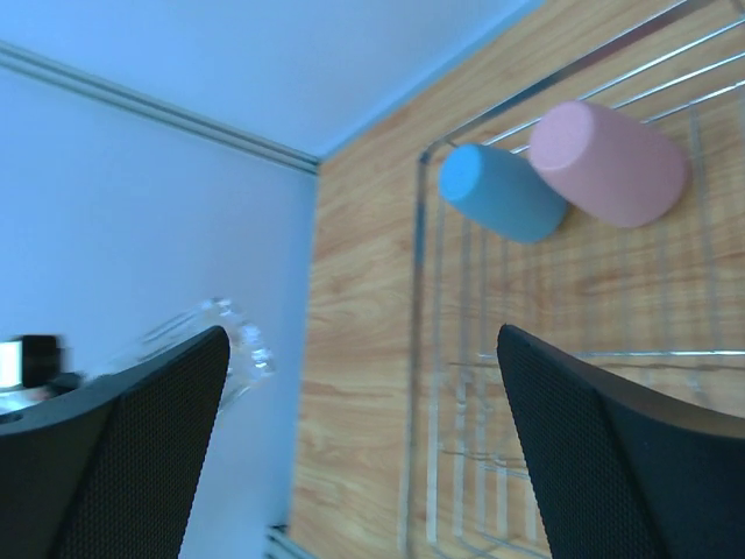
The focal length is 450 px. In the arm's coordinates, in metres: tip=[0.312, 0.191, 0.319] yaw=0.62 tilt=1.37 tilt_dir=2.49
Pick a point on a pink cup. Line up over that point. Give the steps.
Pink cup: pixel (607, 162)
Where the gripper would land: (724, 391)
Gap right in the image ≈ 0.003 m
Gap up in the image ≈ 0.143 m
Image right, in the arm's axes = (cos(yaw), sin(yaw)) = (cos(0.62), sin(0.62)) = (0.814, 0.581)
Image up, in the arm's axes = (-sin(yaw), cos(yaw)) = (-0.581, 0.814)
Move = gap right · image right + gap up · image up = 0.003 · (0.814, 0.581) + 0.143 · (-0.581, 0.814) = (-0.081, 0.118) m
New position = tip + move = (0.312, 0.191) + (-0.081, 0.118) = (0.231, 0.309) m
Distance to move = √((-0.081)² + 0.118²) = 0.143 m
Lined up to begin with (within 0.02 m)? 0.143 ≥ 0.02, so no
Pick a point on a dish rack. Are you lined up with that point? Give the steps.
Dish rack: pixel (645, 302)
Where the gripper would land: (724, 391)
Gap right in the image ≈ -0.038 m
Gap up in the image ≈ 0.075 m
Image right, in the arm's axes = (cos(yaw), sin(yaw)) = (cos(0.62), sin(0.62)) = (0.814, 0.581)
Image up, in the arm's axes = (-sin(yaw), cos(yaw)) = (-0.581, 0.814)
Move = gap right · image right + gap up · image up = -0.038 · (0.814, 0.581) + 0.075 · (-0.581, 0.814) = (-0.075, 0.039) m
New position = tip + move = (0.312, 0.191) + (-0.075, 0.039) = (0.237, 0.230) m
Distance to move = √((-0.075)² + 0.039²) = 0.085 m
Lined up (within 0.02 m)? 0.085 ≥ 0.02, so no
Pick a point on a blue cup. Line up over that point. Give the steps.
Blue cup: pixel (487, 183)
Where the gripper would land: (724, 391)
Gap right in the image ≈ -0.088 m
Gap up in the image ≈ 0.168 m
Image right, in the arm's axes = (cos(yaw), sin(yaw)) = (cos(0.62), sin(0.62)) = (0.814, 0.581)
Image up, in the arm's axes = (-sin(yaw), cos(yaw)) = (-0.581, 0.814)
Move = gap right · image right + gap up · image up = -0.088 · (0.814, 0.581) + 0.168 · (-0.581, 0.814) = (-0.169, 0.086) m
New position = tip + move = (0.312, 0.191) + (-0.169, 0.086) = (0.143, 0.277) m
Distance to move = √((-0.169)² + 0.086²) = 0.190 m
Lined up to begin with (within 0.02 m)? 0.190 ≥ 0.02, so no
